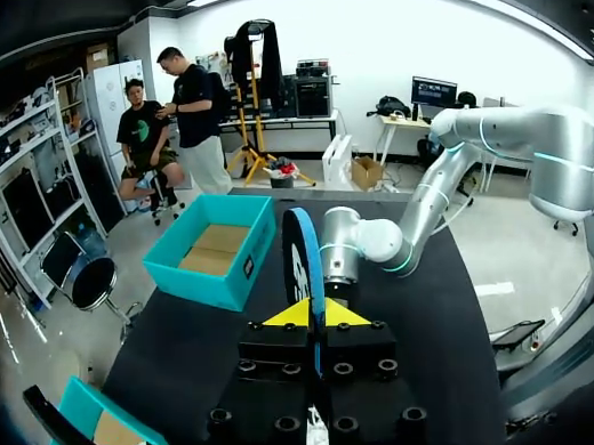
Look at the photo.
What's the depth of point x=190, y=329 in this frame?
22.2 inches
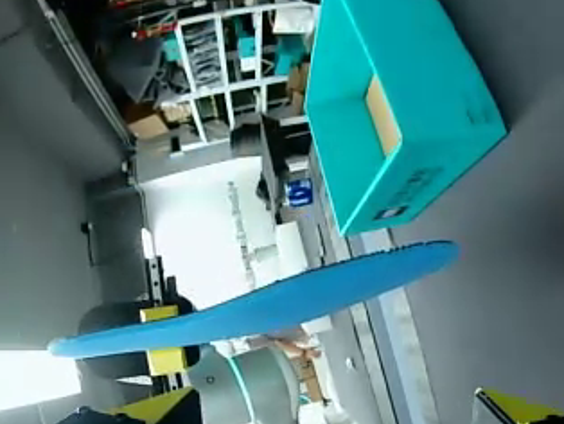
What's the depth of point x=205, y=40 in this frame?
129.3 inches
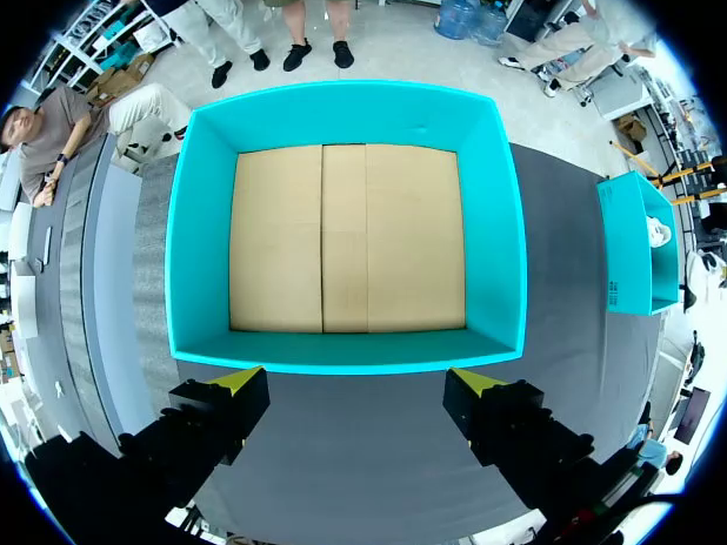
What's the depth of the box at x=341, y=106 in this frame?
9.9 inches
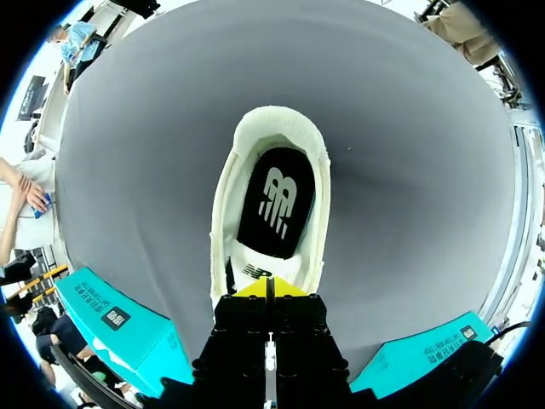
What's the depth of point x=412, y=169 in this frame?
6.8 inches
